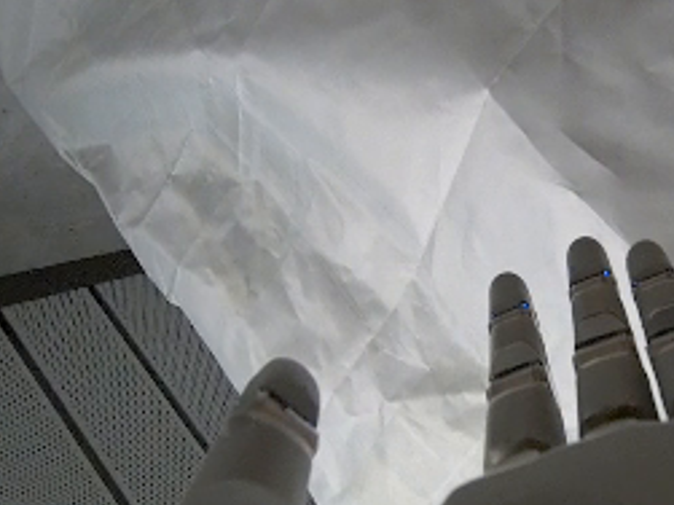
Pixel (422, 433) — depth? approx. 546 millimetres
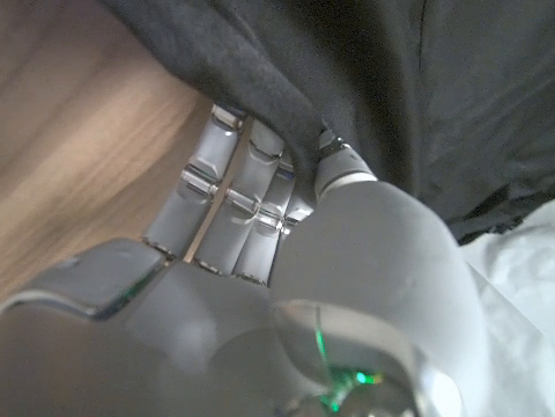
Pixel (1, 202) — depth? approx. 114 millimetres
